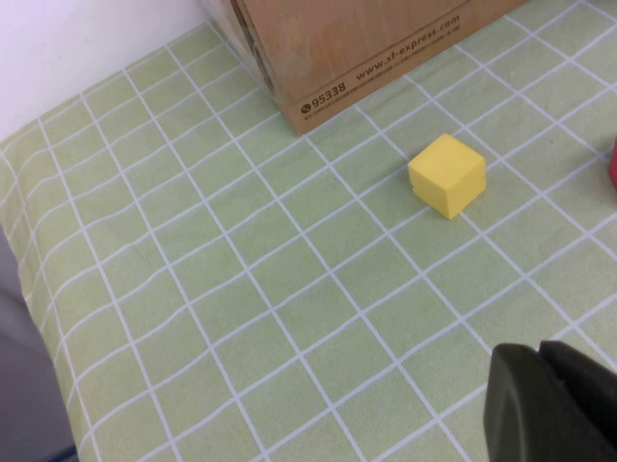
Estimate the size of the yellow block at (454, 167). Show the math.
Physical size ≈ 4.8 cm
Endpoints: (422, 200), (473, 149)
Size in pixels = sqrt((473 - 422)^2 + (200 - 149)^2) = 72 px
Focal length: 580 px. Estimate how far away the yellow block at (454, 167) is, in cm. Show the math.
Depth = focal length * physical size / size in pixels = 580 * 4.8 / 72 = 38.7 cm
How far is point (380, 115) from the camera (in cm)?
47.0
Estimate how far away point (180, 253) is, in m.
0.447
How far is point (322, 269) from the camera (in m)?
0.408
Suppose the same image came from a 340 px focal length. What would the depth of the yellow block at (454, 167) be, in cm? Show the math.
Depth = focal length * physical size / size in pixels = 340 * 4.8 / 72 = 22.7 cm
